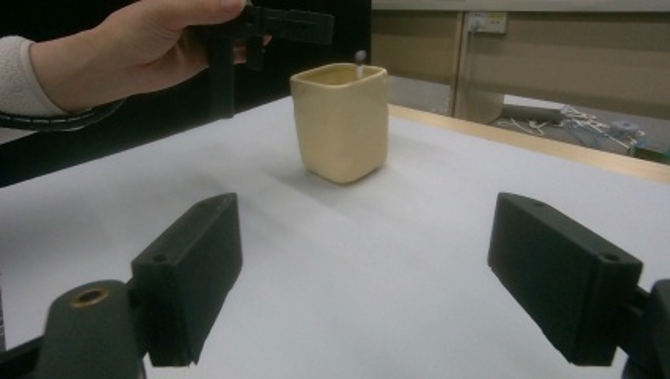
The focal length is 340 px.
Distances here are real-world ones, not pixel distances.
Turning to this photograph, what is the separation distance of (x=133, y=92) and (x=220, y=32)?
0.338 feet

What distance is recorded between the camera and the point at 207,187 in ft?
1.33

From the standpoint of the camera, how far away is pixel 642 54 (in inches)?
47.78

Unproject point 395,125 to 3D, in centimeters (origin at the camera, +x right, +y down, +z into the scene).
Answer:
(9.2, -9.6, 51.6)

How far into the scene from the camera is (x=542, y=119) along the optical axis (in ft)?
7.02

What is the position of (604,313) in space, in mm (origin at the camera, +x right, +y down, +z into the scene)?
(55, 25, 69)

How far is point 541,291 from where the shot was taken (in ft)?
0.27

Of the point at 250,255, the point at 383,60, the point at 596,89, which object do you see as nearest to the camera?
the point at 250,255

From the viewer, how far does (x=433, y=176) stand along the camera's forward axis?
0.38 metres

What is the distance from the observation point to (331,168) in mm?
371

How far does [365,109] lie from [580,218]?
22.0cm

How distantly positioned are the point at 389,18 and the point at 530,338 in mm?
1870

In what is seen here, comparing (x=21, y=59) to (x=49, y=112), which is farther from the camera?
(x=49, y=112)

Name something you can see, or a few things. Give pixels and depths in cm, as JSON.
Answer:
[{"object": "white tabletop", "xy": [356, 261], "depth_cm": 28.2}]

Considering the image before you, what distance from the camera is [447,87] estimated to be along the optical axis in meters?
1.89

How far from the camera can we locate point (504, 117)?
2202 mm

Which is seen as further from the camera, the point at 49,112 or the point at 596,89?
the point at 596,89
